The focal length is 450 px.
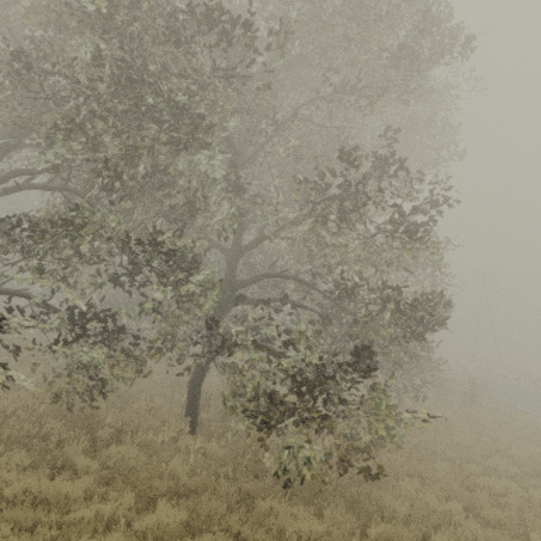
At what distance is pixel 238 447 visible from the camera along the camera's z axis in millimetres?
11855

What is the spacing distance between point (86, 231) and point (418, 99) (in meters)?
12.5

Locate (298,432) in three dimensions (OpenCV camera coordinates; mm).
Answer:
(587, 2915, 8779)

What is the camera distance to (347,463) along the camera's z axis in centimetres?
893

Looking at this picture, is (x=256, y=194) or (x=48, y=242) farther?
(x=256, y=194)

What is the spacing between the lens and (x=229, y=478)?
33.0ft

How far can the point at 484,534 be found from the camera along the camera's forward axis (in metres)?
8.88

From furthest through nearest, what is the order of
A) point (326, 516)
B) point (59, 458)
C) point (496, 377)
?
1. point (496, 377)
2. point (59, 458)
3. point (326, 516)

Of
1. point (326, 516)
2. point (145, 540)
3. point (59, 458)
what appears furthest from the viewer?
point (59, 458)

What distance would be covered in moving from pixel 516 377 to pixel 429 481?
32.1 metres

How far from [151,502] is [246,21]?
8.76 meters

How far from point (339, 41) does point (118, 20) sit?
18.5 feet

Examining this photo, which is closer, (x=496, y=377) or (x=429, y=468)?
(x=429, y=468)

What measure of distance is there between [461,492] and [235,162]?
9.83m

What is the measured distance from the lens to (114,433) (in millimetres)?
11499

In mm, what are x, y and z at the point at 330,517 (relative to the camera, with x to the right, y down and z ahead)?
(1165, 4387, 8708)

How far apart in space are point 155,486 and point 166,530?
1484 mm

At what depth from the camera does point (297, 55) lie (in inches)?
493

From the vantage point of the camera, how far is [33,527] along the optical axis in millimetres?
7819

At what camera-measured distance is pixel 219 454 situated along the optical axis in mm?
11342

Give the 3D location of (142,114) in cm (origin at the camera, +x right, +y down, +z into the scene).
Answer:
(-233, -295, 832)

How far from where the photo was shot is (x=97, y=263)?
30.1ft

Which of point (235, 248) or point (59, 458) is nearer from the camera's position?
point (59, 458)
